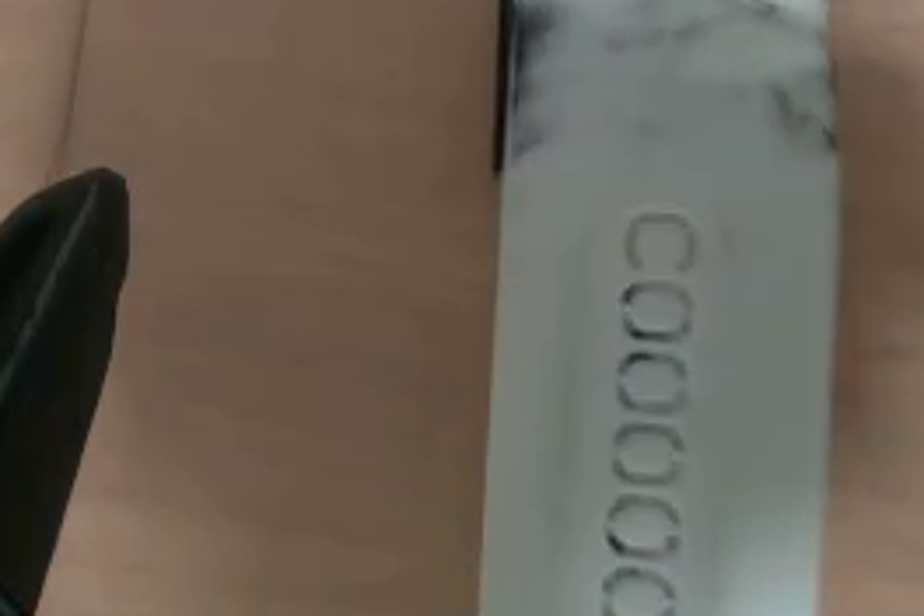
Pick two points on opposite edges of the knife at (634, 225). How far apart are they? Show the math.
True size ~ 4.7 cm
Edge pixels: (501, 219), (836, 235)
Apparent size = sqrt((836 - 501)**2 + (235 - 219)**2) = 335 px
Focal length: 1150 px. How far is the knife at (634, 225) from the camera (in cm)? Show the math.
Depth = focal length * true size / apparent size = 1150 * 4.7 / 335 = 16.1 cm
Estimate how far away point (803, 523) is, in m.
0.15
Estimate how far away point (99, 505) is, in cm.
16.5
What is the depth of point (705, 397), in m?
0.15
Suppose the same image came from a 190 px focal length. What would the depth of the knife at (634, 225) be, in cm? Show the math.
Depth = focal length * true size / apparent size = 190 * 4.7 / 335 = 2.7 cm
